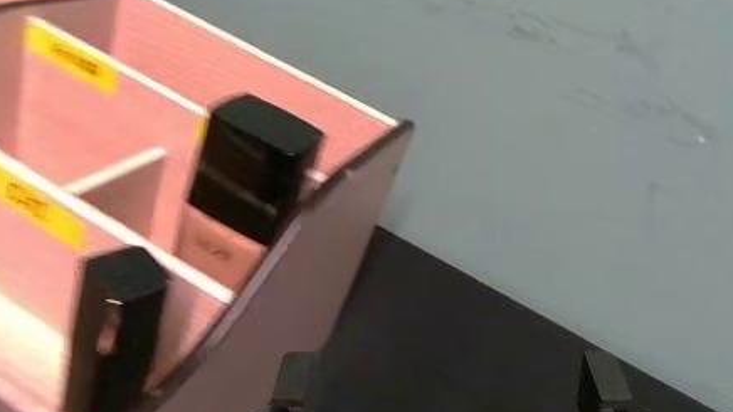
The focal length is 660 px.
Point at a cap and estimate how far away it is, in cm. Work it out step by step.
Position in the image: (259, 150)
Opposite edges: (222, 223), (277, 108)
Apparent size = √((277 − 222)² + (223 − 108)²) = 127 px
Physical size ≈ 4.7 cm
Distance = focal length × physical size ÷ apparent size = 660 × 4.7 ÷ 127 = 24.4 cm
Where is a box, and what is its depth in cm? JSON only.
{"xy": [49, 91], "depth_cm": 29.5}
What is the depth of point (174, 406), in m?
0.19
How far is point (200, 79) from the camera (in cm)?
32.7
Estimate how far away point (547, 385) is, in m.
0.39
